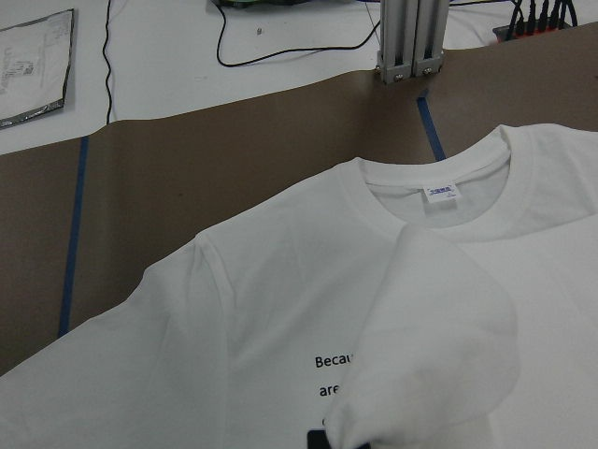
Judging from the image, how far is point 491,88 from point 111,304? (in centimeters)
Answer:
Roughly 45.6 centimetres.
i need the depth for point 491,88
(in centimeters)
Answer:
That's 47.0 centimetres.
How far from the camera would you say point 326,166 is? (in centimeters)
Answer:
About 45.8 centimetres.
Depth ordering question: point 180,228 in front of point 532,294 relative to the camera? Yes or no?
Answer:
no
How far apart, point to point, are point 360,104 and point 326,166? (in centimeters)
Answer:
About 9.0 centimetres.
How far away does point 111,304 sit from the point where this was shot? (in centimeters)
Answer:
I'd say 42.2 centimetres.
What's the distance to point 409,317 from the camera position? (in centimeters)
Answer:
Roughly 22.9 centimetres.
